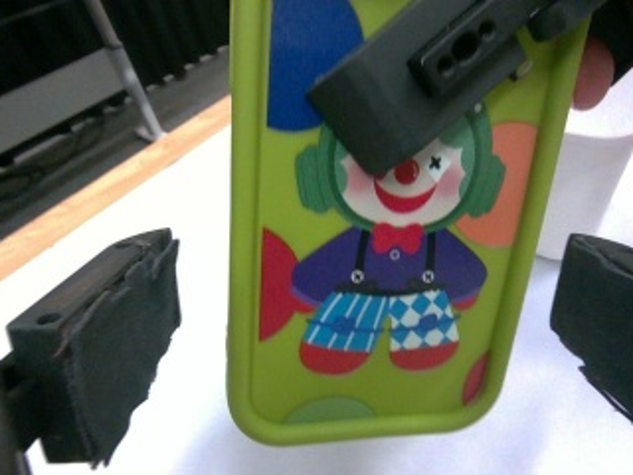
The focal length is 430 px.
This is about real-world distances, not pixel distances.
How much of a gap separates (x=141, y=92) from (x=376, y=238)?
1.820 m

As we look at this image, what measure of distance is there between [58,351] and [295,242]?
0.046m

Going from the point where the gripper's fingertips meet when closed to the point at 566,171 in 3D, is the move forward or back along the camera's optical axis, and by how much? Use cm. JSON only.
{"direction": "forward", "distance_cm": 9.9}

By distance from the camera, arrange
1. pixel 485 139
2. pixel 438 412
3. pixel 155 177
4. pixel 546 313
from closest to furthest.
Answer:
pixel 485 139
pixel 438 412
pixel 546 313
pixel 155 177

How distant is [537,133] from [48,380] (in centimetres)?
10.2

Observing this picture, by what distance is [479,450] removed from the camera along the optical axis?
7.69 inches

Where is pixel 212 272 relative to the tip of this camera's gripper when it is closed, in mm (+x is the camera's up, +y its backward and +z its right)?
(-17, -197, -87)

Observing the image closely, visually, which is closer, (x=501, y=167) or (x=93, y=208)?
(x=501, y=167)

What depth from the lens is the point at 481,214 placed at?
95 millimetres

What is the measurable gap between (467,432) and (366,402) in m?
0.124

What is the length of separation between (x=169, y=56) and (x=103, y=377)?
250.9 cm

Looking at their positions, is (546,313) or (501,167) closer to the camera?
(501,167)

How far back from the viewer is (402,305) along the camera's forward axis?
99 millimetres

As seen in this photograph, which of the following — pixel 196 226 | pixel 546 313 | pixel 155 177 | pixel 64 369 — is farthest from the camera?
pixel 155 177

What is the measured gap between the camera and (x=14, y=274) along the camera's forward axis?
13.79 inches

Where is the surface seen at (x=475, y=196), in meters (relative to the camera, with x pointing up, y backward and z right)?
(0.009, -0.093, 0.035)

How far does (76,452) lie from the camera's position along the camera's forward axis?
64 millimetres

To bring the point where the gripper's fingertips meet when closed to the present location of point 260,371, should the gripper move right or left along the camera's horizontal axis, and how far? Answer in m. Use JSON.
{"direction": "left", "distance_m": 0.025}

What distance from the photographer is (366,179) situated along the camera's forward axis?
3.47 inches

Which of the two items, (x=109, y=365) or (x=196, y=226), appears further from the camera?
(x=196, y=226)

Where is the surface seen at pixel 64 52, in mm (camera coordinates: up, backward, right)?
(755, -1765, -1028)

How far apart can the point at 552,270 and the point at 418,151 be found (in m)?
0.221

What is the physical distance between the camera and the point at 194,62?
7.870ft

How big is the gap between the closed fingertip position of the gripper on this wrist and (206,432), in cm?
16.2

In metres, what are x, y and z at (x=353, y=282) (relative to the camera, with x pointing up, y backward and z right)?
(-0.010, -0.095, 0.008)

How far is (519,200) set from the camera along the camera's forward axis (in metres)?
0.096

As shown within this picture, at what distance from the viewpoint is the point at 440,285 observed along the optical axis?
0.323 feet
